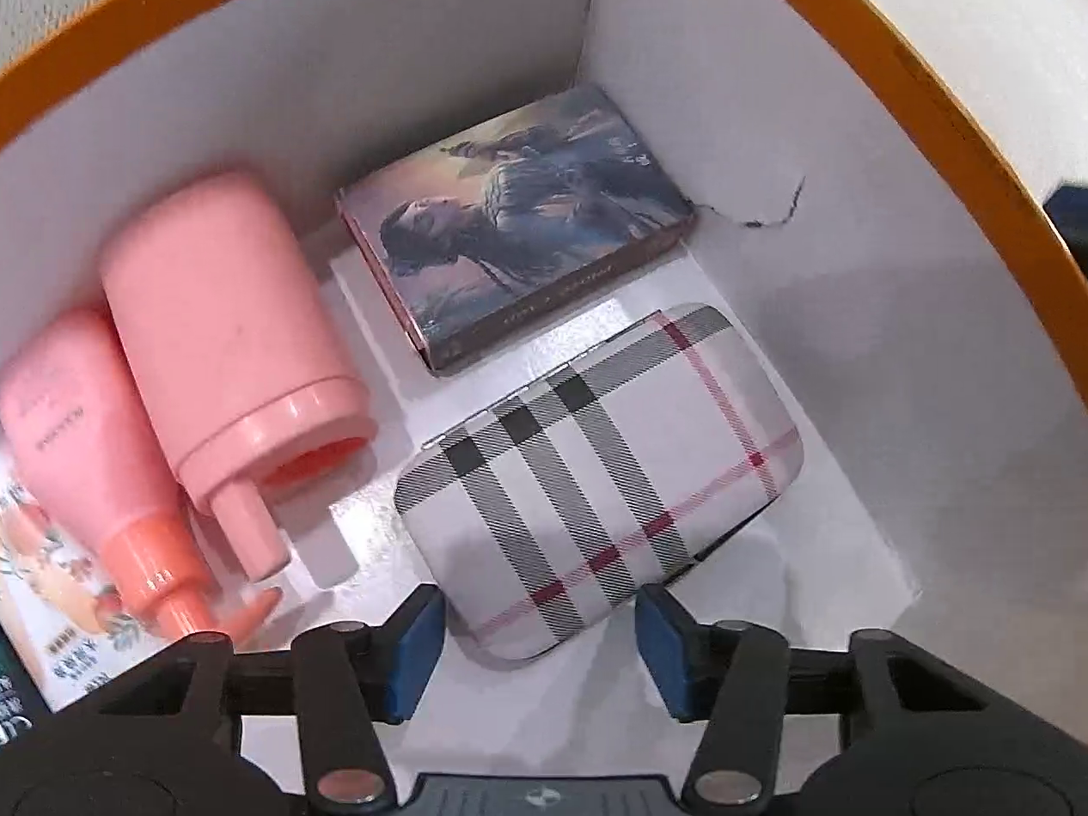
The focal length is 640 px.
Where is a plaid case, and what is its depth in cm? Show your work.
Pixel: (600, 476)
Endpoints: (436, 576), (771, 386)
Size in pixels = √((771 − 436)² + (576 − 386)²) = 385 px
Actual size ≈ 10.1 cm
Distance = focal length × actual size / size in pixels = 640 × 10.1 / 385 = 16.8 cm
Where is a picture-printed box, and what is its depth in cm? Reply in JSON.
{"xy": [518, 227], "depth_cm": 16.6}
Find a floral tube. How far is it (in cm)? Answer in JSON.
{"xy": [24, 570], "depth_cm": 14.0}
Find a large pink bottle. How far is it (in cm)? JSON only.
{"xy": [239, 330], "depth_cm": 13.0}
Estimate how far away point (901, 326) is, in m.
0.137
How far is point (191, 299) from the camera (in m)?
0.127
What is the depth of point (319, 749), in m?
0.067
